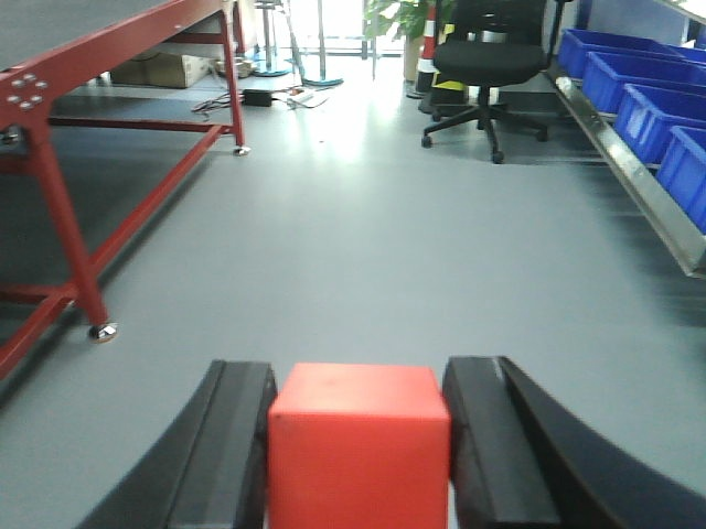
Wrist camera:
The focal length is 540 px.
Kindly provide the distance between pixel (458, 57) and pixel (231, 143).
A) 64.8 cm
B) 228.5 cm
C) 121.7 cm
C
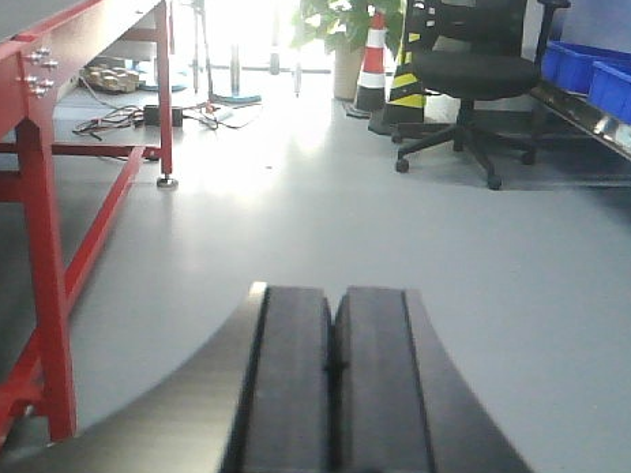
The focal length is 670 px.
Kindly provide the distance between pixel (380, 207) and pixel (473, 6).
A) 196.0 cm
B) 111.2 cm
B
